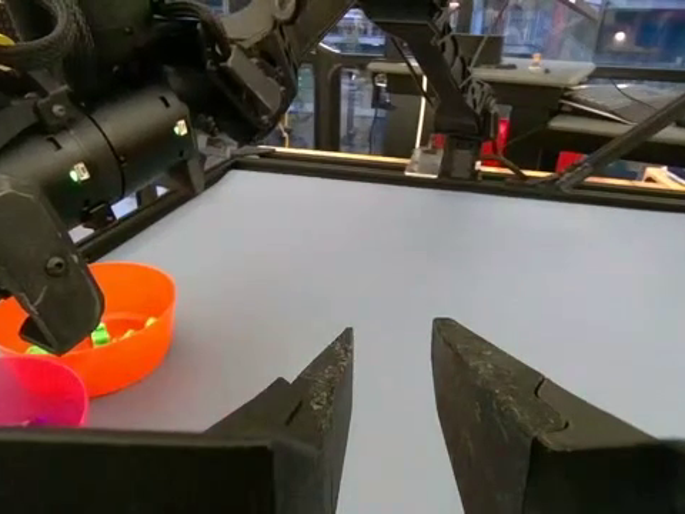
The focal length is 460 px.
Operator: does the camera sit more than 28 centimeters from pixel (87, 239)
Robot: yes
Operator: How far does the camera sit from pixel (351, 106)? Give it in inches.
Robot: approx. 111.6 inches
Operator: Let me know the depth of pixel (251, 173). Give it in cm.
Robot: approx. 75.1 centimeters
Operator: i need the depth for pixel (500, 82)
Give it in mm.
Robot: approx. 983 millimeters
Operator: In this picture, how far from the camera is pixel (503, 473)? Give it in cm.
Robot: approx. 6.9 centimeters
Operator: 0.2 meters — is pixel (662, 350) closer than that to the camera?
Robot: no
